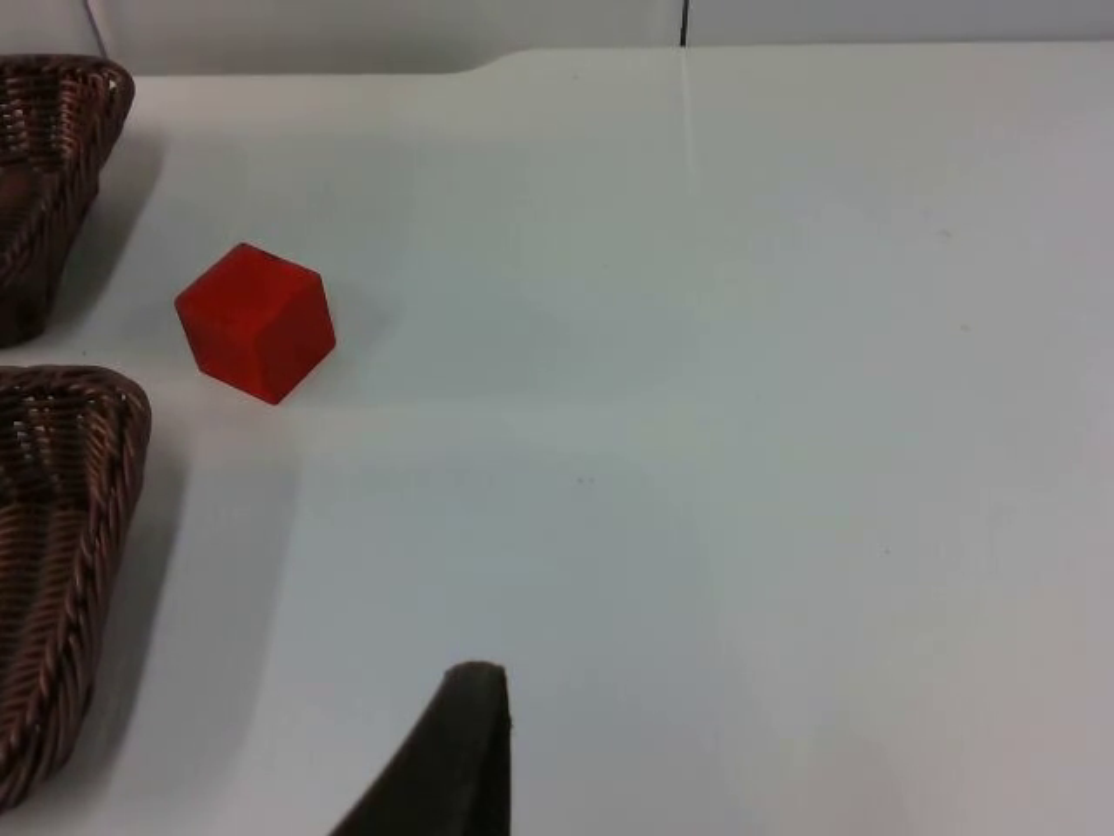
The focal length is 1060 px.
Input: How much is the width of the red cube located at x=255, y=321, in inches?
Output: 3.0 in
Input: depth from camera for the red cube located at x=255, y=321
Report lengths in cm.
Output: 49.4 cm
